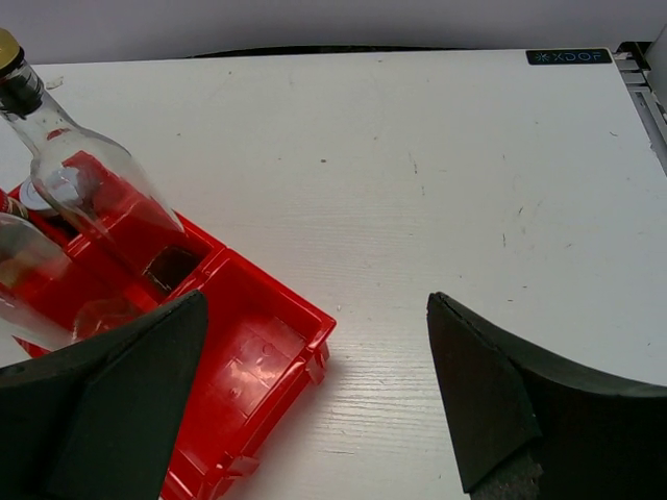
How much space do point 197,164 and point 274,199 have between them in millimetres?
122

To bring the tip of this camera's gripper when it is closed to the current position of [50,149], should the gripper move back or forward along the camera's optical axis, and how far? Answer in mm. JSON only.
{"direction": "forward", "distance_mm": 92}

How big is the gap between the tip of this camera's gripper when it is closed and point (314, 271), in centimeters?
27.9

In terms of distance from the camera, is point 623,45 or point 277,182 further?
point 623,45

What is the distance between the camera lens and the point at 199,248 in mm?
370

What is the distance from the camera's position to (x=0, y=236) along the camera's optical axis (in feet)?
0.792

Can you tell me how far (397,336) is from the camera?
1.264 ft

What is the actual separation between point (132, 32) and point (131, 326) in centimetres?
70.0

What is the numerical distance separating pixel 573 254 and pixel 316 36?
489 millimetres

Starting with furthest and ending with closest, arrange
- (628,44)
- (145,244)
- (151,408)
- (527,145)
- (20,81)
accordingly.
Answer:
(628,44) → (527,145) → (145,244) → (20,81) → (151,408)

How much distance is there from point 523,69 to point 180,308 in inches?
23.60

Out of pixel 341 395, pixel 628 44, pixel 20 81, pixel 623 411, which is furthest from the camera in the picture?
pixel 628 44

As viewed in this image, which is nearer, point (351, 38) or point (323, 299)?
point (323, 299)

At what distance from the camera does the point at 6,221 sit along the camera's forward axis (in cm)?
24.6

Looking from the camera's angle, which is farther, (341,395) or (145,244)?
(341,395)

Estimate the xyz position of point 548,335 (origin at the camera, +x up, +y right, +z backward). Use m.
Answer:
(-0.073, 0.198, -0.373)

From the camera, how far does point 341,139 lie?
52.1 cm

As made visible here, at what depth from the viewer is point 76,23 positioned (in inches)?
24.54

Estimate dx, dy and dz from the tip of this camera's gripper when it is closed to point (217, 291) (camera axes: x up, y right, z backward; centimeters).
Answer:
(-1.4, -9.6, -21.0)

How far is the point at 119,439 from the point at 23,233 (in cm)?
23.2

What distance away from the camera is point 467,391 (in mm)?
106

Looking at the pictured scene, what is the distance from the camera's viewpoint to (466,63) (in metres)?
0.575

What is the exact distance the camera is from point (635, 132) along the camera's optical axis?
0.485m

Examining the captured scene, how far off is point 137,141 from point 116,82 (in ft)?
0.485

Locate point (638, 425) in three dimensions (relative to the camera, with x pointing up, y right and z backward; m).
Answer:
(-0.020, 0.037, -0.048)

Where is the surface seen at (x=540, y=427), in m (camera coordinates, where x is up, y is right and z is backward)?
(-0.029, 0.035, -0.069)

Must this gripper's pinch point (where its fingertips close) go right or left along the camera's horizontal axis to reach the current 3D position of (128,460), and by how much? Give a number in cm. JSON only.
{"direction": "left", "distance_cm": 4.1}
